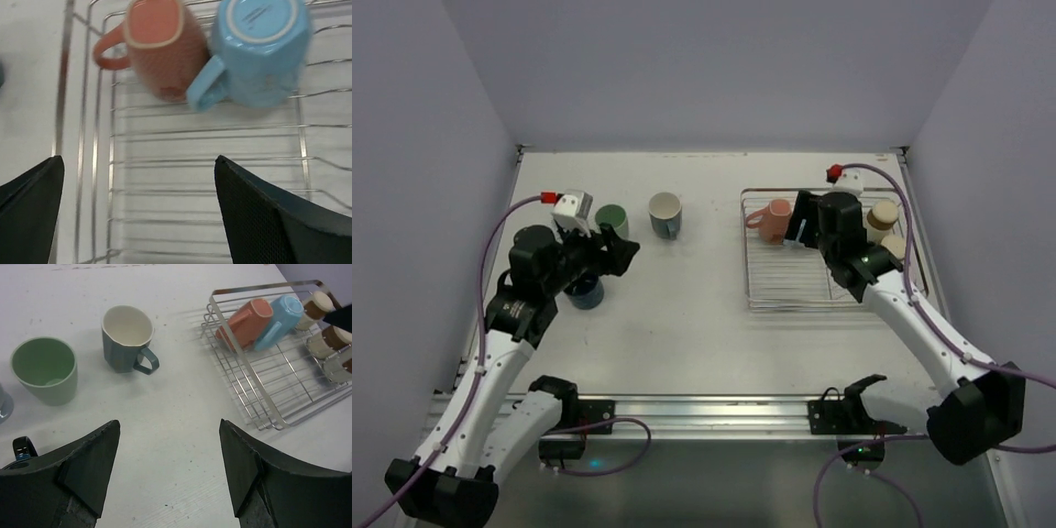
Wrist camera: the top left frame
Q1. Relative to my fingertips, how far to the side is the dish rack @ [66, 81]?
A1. Left by 6.7 centimetres

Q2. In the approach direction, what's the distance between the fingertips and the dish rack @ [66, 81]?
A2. ~13.6 centimetres

